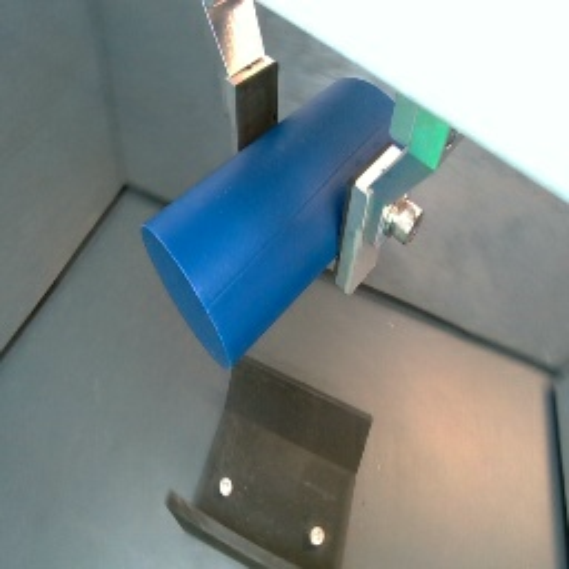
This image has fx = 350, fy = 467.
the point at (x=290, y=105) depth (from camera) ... 0.37 m.
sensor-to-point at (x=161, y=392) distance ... 0.32 m.
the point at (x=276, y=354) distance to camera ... 0.34 m.
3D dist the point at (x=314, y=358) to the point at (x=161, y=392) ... 0.15 m.
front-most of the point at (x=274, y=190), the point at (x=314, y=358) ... The point at (x=274, y=190).
